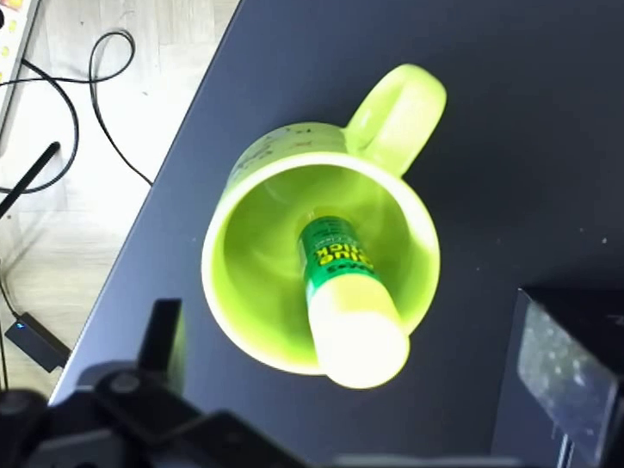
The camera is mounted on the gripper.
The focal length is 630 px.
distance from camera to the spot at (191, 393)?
approx. 35.1 centimeters

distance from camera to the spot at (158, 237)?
approx. 32.3 centimeters

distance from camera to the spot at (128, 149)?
approx. 105.4 centimeters

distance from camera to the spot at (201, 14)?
approx. 99.8 centimeters

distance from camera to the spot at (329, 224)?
approx. 28.5 centimeters

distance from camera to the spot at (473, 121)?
approx. 31.2 centimeters

